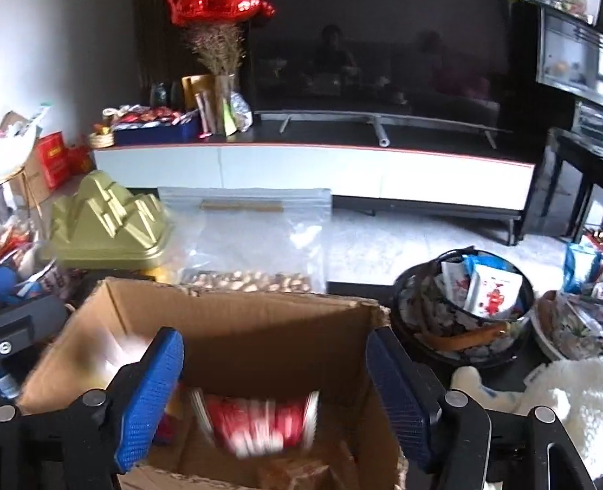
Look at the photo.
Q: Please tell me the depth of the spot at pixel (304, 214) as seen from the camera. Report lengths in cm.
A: ~35.6 cm.
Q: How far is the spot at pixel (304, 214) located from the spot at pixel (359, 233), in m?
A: ~1.056 m.
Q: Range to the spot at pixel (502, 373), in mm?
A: ~328 mm.
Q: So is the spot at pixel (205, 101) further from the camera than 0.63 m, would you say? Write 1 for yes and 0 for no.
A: 1
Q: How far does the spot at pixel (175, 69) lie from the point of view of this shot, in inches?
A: ~54.8 in.
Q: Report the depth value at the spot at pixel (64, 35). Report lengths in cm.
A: ~175.8 cm.
